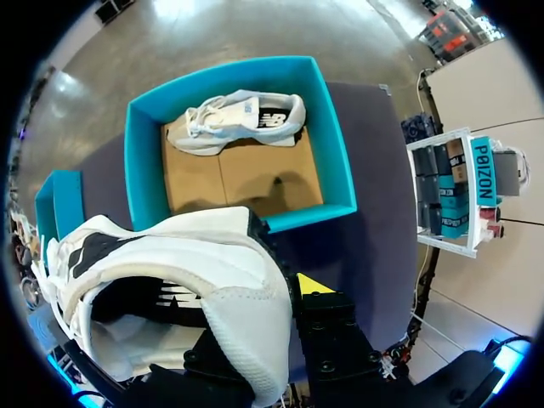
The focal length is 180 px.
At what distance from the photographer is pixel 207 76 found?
9.26 inches

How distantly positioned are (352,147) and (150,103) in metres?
0.475

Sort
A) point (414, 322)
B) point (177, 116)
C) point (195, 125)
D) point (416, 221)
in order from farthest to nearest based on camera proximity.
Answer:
point (414, 322) → point (416, 221) → point (177, 116) → point (195, 125)

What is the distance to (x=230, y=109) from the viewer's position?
27.7 cm

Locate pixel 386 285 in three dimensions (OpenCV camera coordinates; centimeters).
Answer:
(31.6, 23.5, 45.0)

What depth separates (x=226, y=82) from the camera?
10.71 inches

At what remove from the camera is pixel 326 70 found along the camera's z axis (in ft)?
3.757

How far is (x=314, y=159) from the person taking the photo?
15.37 inches

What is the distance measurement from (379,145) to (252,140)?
1.096ft

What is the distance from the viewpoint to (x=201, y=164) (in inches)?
14.18

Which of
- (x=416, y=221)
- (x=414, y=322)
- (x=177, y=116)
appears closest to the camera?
(x=177, y=116)

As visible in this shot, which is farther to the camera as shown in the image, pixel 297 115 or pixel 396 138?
pixel 396 138

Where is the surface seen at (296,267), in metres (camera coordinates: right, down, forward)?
(0.029, 0.138, 0.407)

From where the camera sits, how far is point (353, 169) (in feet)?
1.348

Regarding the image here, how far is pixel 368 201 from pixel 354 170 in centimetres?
8.6

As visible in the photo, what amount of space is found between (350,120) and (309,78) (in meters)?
0.177

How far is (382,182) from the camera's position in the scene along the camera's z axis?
16.70 inches

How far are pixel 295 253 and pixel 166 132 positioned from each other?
0.434 metres

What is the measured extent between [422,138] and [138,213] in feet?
5.424

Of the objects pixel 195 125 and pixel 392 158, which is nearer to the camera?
pixel 195 125

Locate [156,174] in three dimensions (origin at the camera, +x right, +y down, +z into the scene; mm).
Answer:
(-279, -75, 317)

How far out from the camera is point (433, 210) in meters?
1.018
